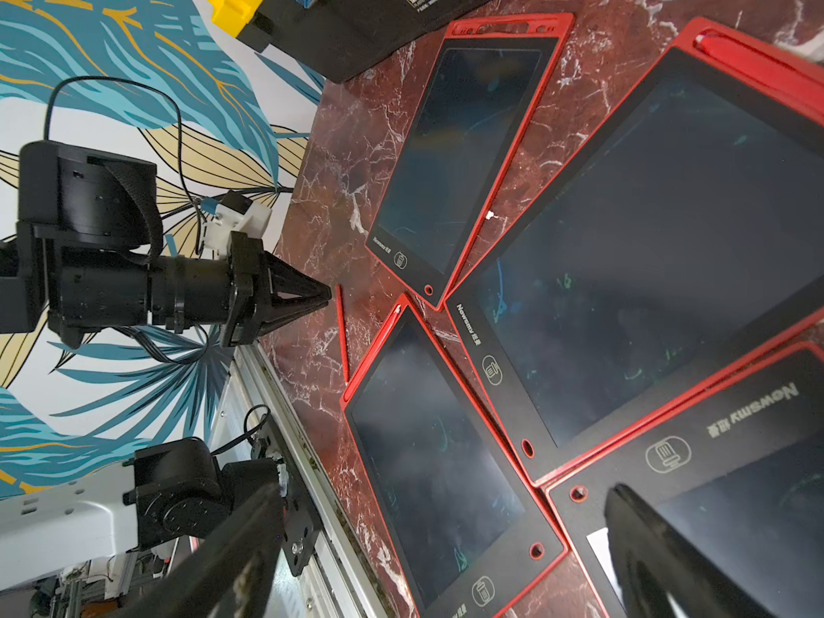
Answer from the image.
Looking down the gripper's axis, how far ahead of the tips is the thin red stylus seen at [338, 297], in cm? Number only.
31
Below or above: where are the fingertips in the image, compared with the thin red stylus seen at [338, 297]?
below
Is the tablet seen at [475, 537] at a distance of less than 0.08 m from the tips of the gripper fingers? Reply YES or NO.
NO
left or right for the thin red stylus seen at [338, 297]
left
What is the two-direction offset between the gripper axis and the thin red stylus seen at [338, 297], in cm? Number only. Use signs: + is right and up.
-13, -9
